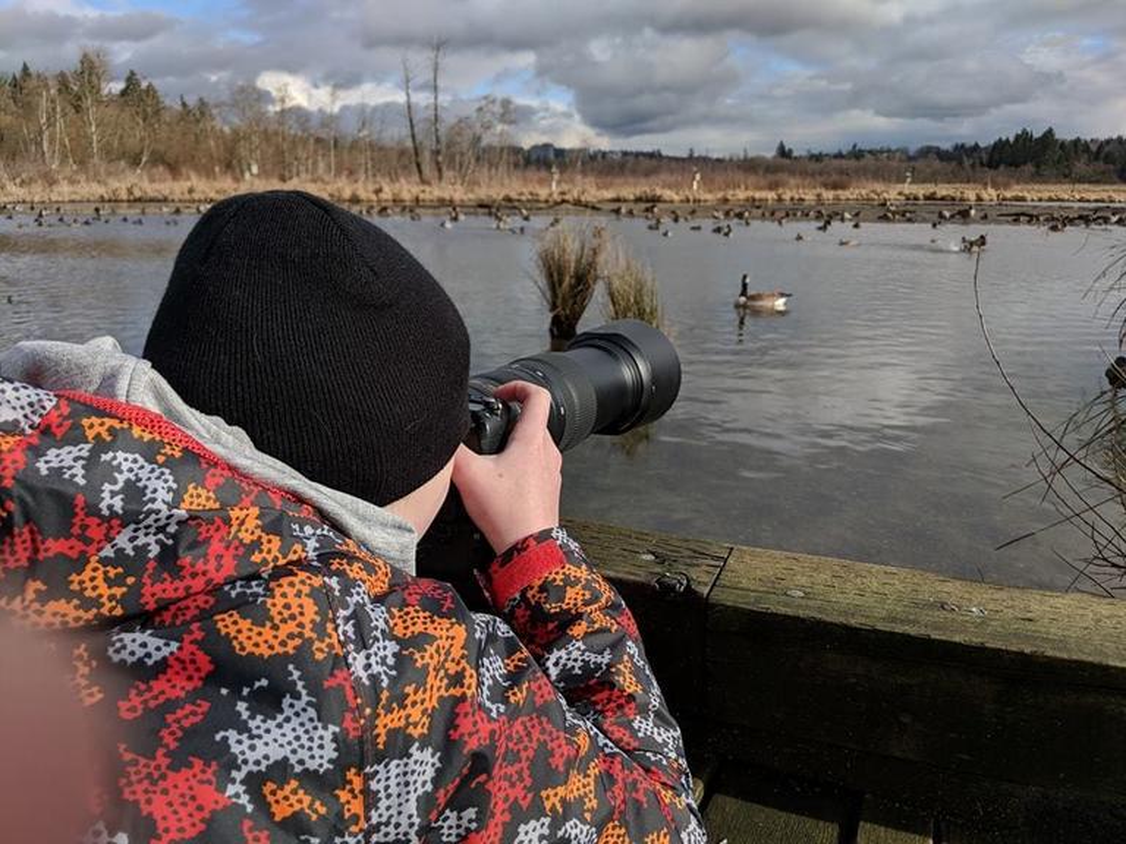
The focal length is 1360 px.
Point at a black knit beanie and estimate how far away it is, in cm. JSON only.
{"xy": [315, 343], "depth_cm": 90.7}
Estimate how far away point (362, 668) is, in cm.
83.7
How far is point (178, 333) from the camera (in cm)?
91.7
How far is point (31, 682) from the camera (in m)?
0.786
